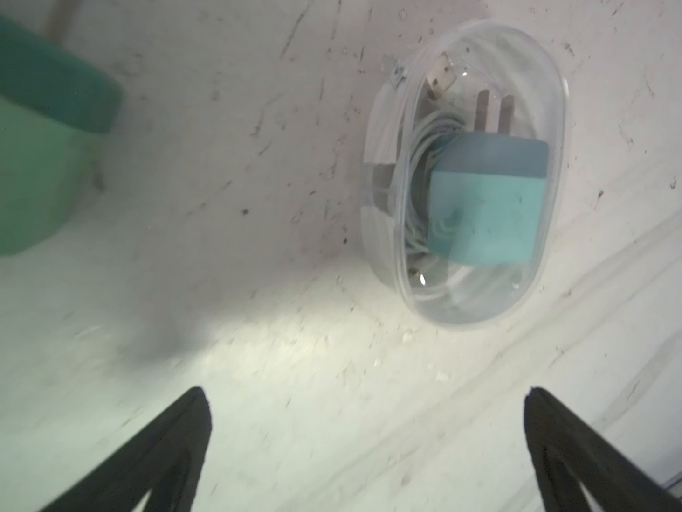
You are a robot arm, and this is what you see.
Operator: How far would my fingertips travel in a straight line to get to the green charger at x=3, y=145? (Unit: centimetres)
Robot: 10.8 centimeters.
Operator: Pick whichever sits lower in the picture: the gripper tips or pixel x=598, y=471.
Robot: Pixel x=598, y=471.
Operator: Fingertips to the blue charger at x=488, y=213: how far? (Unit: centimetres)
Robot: 7.2 centimeters.
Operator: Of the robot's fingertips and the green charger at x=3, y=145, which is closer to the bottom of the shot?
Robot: The robot's fingertips.
